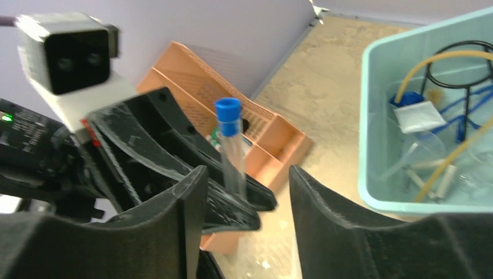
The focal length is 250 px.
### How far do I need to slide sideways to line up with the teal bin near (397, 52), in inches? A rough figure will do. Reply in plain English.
Centering the tool tip on the teal bin near (397, 52) calls for a sideways translation of 10 inches right.

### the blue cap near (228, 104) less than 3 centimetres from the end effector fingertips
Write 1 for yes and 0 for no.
0

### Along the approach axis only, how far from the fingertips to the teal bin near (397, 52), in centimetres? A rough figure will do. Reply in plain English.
Along the gripper's pointing direction, the teal bin near (397, 52) lies ahead of the fingertips by 30 centimetres.

